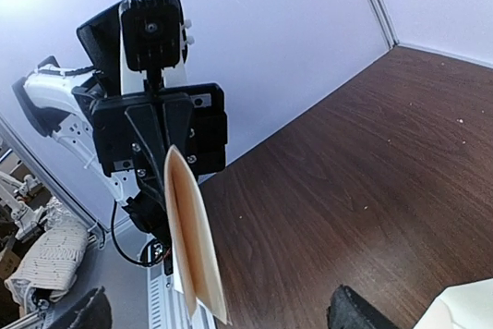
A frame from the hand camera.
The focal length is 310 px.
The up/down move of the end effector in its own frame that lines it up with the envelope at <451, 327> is 186 mm down.
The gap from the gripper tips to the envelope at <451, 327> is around 320 mm.
